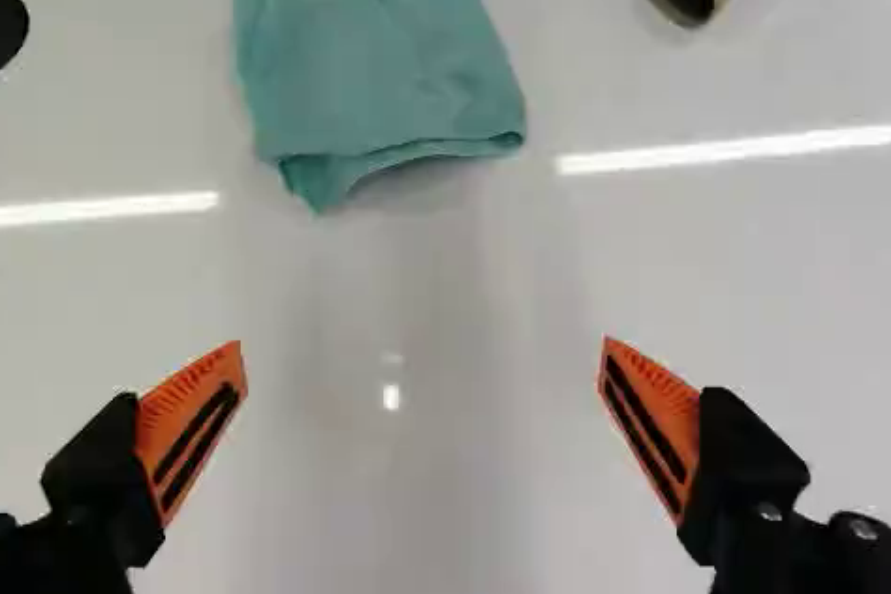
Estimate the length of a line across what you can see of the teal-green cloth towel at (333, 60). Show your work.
Physical span ≈ 19.7 cm
Opposite edges: (244, 89), (486, 11)
Span in the image = √((486 − 244)² + (89 − 11)²) = 254 px
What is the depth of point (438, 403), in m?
0.298
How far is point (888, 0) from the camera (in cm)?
37.1
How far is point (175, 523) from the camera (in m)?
0.281
